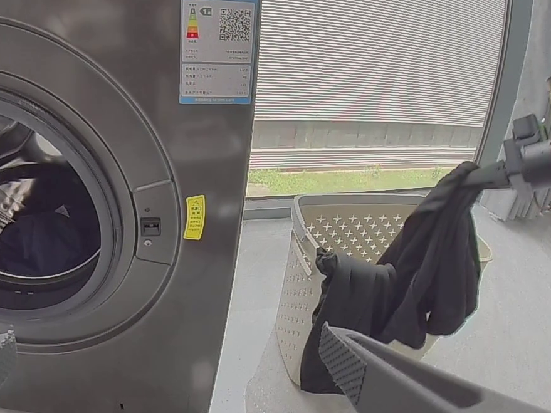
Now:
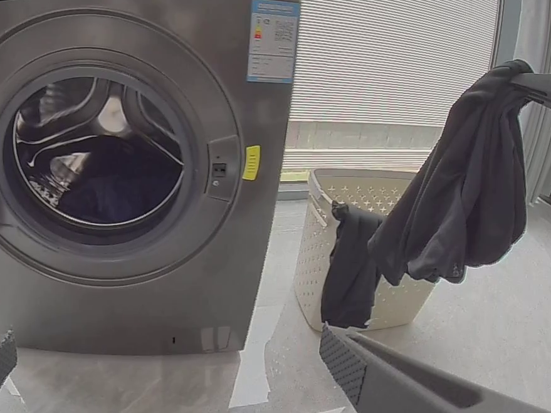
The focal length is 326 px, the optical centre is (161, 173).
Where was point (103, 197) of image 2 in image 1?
[29, 242]
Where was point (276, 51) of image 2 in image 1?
[223, 56]
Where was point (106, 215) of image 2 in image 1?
[34, 265]
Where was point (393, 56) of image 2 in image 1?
[394, 55]
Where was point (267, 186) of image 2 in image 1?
[220, 246]
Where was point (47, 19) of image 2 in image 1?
out of view
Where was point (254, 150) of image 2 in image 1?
[198, 202]
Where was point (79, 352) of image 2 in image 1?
[21, 408]
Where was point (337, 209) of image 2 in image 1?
[323, 259]
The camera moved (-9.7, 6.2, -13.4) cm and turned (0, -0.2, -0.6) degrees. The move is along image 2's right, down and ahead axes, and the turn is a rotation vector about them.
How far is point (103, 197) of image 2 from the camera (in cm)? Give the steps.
Match in image 1: (29, 242)
Lens distortion: too large to triangulate
Depth by eye ≈ 63.6 cm
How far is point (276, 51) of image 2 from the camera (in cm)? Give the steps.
Match in image 1: (223, 56)
Lens distortion: too large to triangulate
Depth by eye ≈ 40.6 cm
